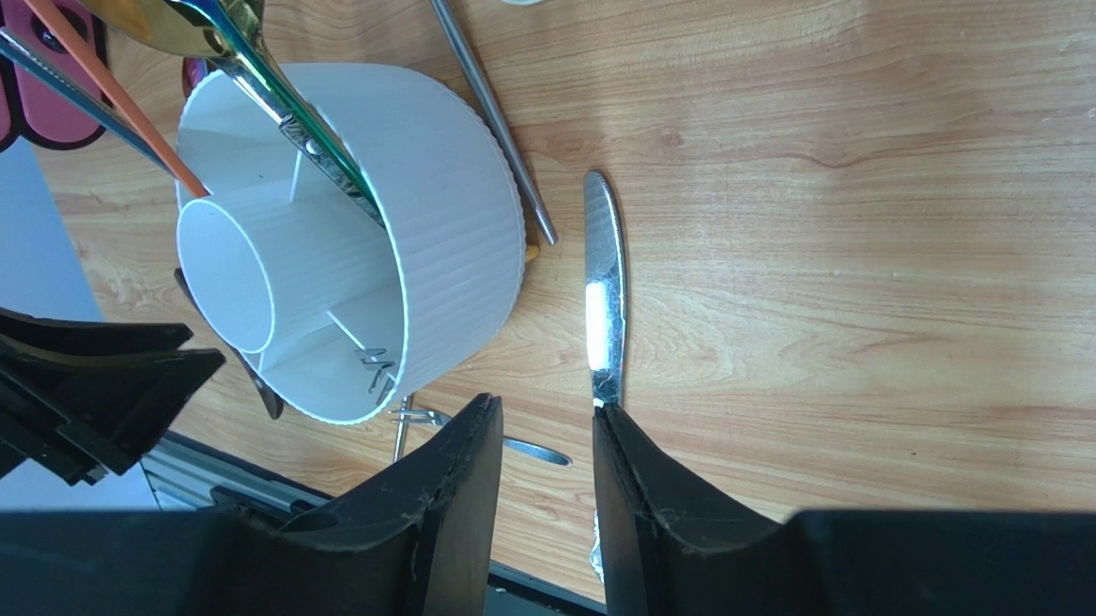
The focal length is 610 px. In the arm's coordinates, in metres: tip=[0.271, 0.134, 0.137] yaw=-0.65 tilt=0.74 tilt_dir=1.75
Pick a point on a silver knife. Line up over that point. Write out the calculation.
Silver knife: at (604, 223)
Where the gripper would land: (722, 273)
Gap right in the image ≈ -0.052 m
Gap up in the image ≈ 0.014 m
Image right, in the arm's axes = (cos(yaw), sin(yaw)) = (cos(-0.65), sin(-0.65)) = (0.796, -0.605)
Image up, in the arm's axes = (-sin(yaw), cos(yaw)) = (0.605, 0.796)
Move = gap right × image right + gap up × image up = -0.052 × (0.796, -0.605) + 0.014 × (0.605, 0.796) = (-0.033, 0.043) m
Goal = tip + move = (0.271, 0.134) + (-0.033, 0.043) = (0.238, 0.177) m
Distance to move = √((-0.033)² + 0.043²) = 0.054 m
Lined up already (within 0.02 m)? 0.054 ≥ 0.02, so no
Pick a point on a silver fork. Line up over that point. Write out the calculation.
Silver fork: at (420, 416)
Where the gripper would land: (722, 273)
Gap right in the image ≈ -0.189 m
Gap up in the image ≈ -0.130 m
Image right, in the arm's axes = (cos(yaw), sin(yaw)) = (cos(-0.65), sin(-0.65)) = (0.796, -0.605)
Image up, in the arm's axes = (-sin(yaw), cos(yaw)) = (0.605, 0.796)
Move = gap right × image right + gap up × image up = -0.189 × (0.796, -0.605) + (-0.130) × (0.605, 0.796) = (-0.229, 0.011) m
Goal = tip + move = (0.271, 0.134) + (-0.229, 0.011) = (0.042, 0.145) m
Distance to move = √((-0.229)² + 0.011²) = 0.229 m
Lined up already (within 0.02 m)? 0.229 ≥ 0.02, so no
